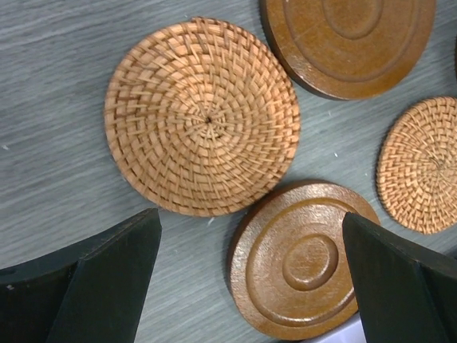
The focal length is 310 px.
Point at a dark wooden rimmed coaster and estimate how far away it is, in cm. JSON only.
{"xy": [291, 285], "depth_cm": 20.4}
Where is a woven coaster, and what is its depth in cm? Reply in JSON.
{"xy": [435, 159], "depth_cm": 22.0}
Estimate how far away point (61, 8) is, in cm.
14.6
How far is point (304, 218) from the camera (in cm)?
19.5
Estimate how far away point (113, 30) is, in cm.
15.4
